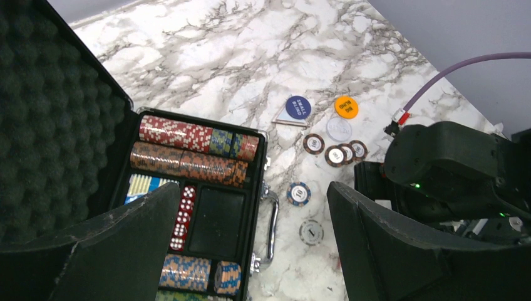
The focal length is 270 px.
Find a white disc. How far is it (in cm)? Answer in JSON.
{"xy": [339, 128], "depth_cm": 51.0}
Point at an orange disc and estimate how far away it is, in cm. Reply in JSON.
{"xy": [345, 106], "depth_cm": 52.9}
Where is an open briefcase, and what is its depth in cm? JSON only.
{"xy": [37, 125], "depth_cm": 26.3}
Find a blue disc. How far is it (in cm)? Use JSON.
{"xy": [299, 107], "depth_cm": 49.8}
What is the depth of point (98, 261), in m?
0.076
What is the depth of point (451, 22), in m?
0.580
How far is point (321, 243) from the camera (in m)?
0.431
